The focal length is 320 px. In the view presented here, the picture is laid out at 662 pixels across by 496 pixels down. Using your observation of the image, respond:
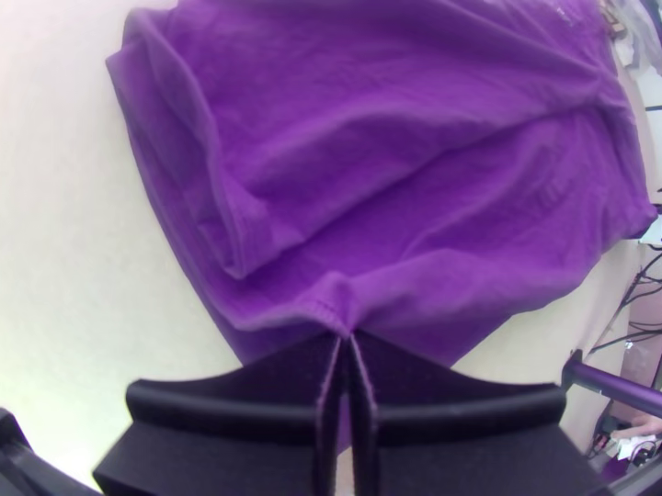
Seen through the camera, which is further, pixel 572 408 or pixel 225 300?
pixel 572 408

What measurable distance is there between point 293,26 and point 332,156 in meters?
0.08

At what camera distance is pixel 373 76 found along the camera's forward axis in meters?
0.16

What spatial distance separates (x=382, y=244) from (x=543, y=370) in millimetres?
257

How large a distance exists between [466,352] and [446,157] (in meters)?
0.14

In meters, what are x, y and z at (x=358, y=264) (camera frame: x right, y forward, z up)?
(0.015, 0.172, -0.009)

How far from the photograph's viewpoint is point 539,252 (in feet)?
0.70

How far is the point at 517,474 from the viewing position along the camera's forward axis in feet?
0.10

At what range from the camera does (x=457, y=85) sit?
0.577ft

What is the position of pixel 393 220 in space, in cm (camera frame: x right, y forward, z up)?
(3.5, 17.9, 1.6)

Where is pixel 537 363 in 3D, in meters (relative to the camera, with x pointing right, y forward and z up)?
(0.212, 0.261, -0.119)

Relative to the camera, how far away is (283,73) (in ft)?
0.48

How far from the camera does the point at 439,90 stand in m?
0.17

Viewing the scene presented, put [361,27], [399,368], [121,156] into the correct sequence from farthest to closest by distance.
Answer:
1. [361,27]
2. [121,156]
3. [399,368]

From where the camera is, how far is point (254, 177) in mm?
141

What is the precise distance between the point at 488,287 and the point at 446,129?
9.9 cm

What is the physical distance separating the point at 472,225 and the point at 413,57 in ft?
0.38

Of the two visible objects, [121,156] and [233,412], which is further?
[121,156]

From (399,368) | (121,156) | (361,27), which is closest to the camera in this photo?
(399,368)

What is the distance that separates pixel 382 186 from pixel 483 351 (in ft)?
0.53

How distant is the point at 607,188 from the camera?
0.24 meters

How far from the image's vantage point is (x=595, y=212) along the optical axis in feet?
0.77
